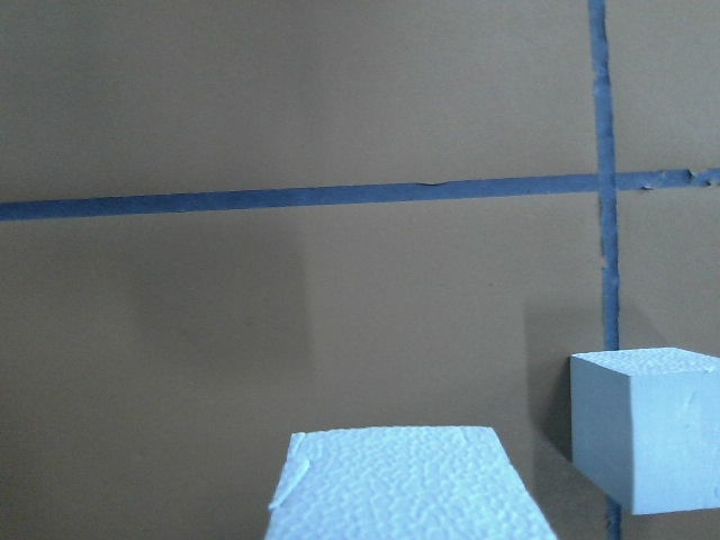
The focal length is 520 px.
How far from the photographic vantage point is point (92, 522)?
282 mm

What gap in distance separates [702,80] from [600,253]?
0.113 meters

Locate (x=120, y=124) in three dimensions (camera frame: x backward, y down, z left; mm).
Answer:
(-279, -79, 128)

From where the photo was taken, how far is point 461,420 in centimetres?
28.8

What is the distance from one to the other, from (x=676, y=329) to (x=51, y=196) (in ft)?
1.145

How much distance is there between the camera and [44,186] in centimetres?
27.8

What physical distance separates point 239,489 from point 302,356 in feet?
0.264

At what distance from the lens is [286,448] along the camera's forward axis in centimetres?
28.5

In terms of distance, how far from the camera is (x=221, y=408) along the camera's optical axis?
283 millimetres

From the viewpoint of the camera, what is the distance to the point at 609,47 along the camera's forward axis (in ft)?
0.944

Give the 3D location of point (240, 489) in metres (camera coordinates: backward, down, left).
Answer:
(-0.284, 0.118, 0.065)

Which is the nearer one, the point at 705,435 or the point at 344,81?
the point at 705,435

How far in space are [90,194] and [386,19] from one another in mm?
185

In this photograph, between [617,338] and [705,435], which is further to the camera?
[617,338]

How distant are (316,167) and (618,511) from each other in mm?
253

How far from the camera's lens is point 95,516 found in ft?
0.925

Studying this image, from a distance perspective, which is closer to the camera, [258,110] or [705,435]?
[705,435]

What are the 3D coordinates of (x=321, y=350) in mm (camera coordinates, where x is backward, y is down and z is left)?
(-285, 42, 21)

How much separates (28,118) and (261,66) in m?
0.127

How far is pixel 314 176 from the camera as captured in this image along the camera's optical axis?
0.283 metres

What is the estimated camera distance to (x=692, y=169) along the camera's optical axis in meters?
0.290
